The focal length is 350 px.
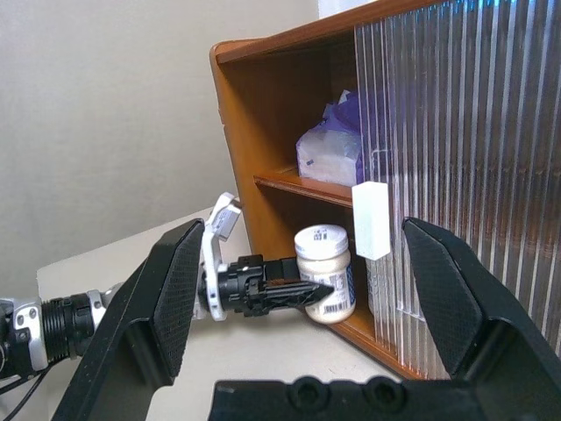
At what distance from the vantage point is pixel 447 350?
8.1 centimetres

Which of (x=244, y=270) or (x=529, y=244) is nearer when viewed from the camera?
(x=529, y=244)

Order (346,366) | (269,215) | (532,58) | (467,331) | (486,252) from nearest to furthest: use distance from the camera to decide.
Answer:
(467,331), (532,58), (486,252), (346,366), (269,215)

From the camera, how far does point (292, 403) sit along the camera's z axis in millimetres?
61

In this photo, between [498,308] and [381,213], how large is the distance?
195mm

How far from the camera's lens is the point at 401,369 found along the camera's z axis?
30.2 centimetres

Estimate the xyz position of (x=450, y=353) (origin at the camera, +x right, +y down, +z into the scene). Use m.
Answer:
(0.040, 0.033, 0.079)

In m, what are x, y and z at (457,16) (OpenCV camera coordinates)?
(0.095, -0.102, 0.180)

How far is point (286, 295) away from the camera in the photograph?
340 millimetres

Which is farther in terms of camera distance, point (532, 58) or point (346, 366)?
point (346, 366)

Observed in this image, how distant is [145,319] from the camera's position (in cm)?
6.8

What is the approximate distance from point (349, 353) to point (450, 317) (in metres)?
0.301

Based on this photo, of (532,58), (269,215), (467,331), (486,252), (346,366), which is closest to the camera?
(467,331)

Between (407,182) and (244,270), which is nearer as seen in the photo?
(407,182)

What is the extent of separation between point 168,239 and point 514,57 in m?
0.184

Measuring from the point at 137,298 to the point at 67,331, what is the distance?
11.56 inches

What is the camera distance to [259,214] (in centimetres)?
45.2

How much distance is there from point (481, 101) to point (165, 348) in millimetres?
196

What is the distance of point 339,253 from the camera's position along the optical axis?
0.345 metres

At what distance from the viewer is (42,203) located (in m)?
0.949

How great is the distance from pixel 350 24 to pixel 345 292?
24.6 centimetres

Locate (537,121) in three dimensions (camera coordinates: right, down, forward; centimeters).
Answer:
(12.9, -4.4, 16.9)

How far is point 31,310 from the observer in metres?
0.300
